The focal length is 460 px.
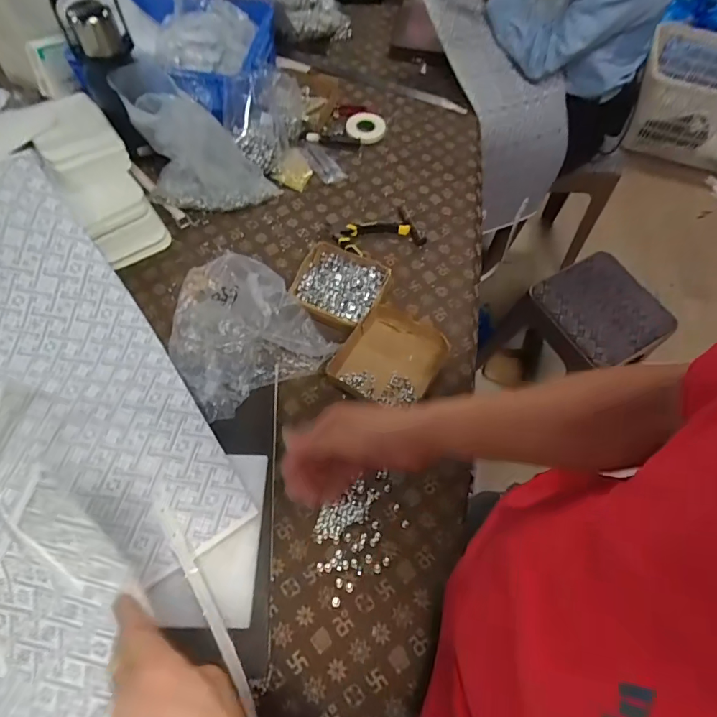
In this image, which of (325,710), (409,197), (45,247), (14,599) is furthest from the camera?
(409,197)

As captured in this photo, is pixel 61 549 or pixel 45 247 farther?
pixel 45 247

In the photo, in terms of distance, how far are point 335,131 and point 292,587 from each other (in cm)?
83.1

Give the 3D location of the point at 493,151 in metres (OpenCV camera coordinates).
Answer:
(0.302, -0.460, 1.014)

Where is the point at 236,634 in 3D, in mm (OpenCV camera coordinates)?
(-142, 322, 530)

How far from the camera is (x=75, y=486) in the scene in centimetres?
57.2

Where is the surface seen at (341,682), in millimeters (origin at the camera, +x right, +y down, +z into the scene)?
(-19, 372, 522)

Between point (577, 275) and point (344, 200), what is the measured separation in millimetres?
614

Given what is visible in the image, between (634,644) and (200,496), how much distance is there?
0.497m

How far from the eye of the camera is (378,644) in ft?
1.771

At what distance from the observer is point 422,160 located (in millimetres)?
927

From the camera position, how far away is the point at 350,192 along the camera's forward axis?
855 mm

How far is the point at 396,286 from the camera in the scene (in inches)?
29.81

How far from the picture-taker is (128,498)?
0.573 metres

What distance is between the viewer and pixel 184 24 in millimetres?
869

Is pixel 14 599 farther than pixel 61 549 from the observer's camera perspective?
Yes

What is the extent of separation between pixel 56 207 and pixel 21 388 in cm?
27.3

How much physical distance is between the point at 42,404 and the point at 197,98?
554mm

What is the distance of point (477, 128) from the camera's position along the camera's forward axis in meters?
0.970

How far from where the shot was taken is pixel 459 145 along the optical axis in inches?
36.63

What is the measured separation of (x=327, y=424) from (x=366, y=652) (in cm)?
29.5

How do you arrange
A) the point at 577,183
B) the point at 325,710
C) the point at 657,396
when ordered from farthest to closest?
1. the point at 577,183
2. the point at 325,710
3. the point at 657,396

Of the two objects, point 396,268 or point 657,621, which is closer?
point 657,621
